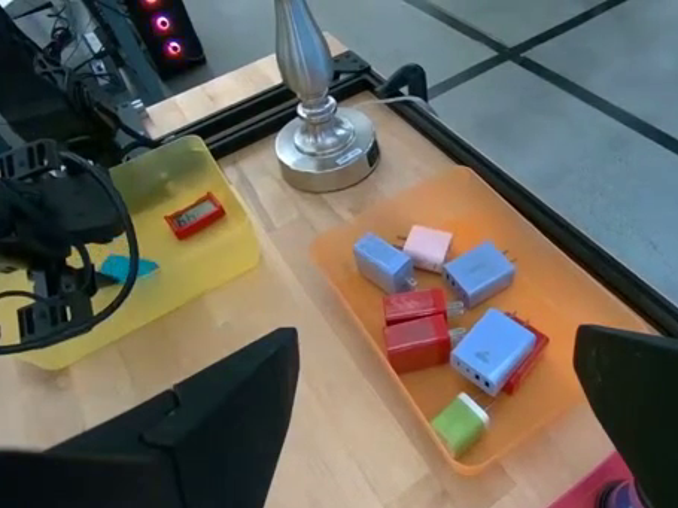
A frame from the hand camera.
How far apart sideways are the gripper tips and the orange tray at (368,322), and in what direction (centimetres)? 3.9 centimetres left
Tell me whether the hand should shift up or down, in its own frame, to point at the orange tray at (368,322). down
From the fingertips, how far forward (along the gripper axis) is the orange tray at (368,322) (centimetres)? approximately 33.1 centimetres
